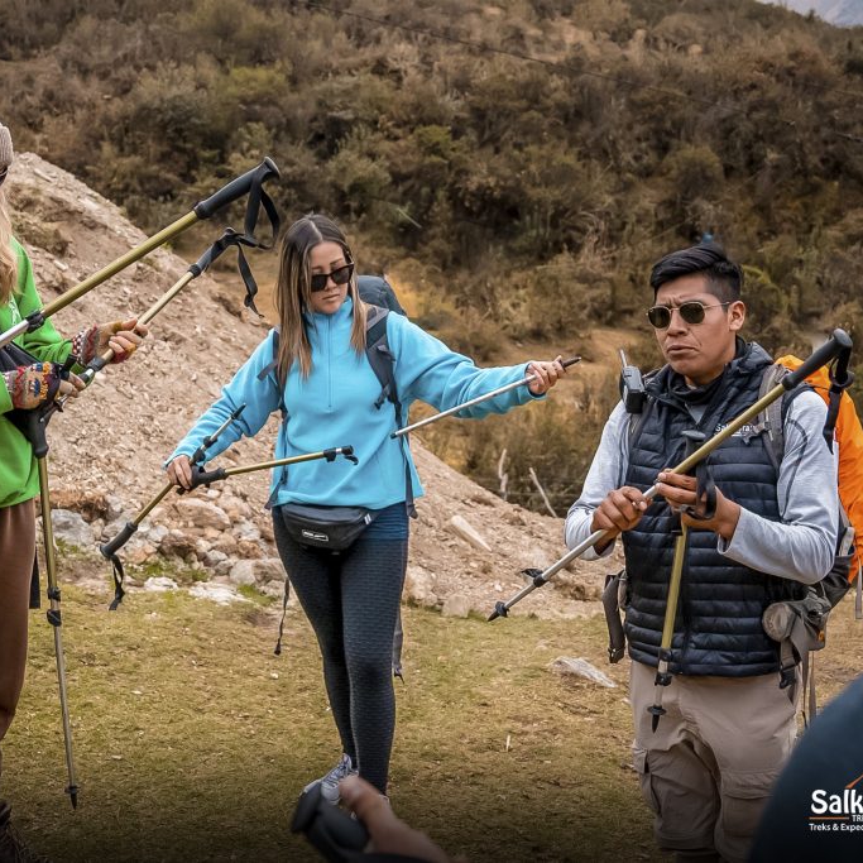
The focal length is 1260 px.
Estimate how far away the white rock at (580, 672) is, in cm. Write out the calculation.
Endpoints: (552, 662), (616, 685)
Real span ≈ 36.0 cm
Span in pixels = √((616 - 552)² + (685 - 662)²) = 68 px
Depth = focal length × real span / span in pixels = 1260 × 36.0 / 68 = 667.1 cm
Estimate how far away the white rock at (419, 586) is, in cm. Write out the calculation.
Endpoints: (420, 566), (420, 605)
Real span ≈ 24.9 cm
Span in pixels = 605 - 566 = 39 px
Depth = focal length × real span / span in pixels = 1260 × 24.9 / 39 = 804.5 cm
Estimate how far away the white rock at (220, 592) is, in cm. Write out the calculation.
Endpoints: (191, 586), (245, 601)
Real span ≈ 32.3 cm
Span in pixels = √((245 - 191)² + (601 - 586)²) = 56 px
Depth = focal length × real span / span in pixels = 1260 × 32.3 / 56 = 726.8 cm
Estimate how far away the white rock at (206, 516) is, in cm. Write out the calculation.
Endpoints: (175, 509), (229, 517)
Real span ≈ 34.3 cm
Span in pixels = √((229 - 175)² + (517 - 509)²) = 55 px
Depth = focal length × real span / span in pixels = 1260 × 34.3 / 55 = 785.8 cm
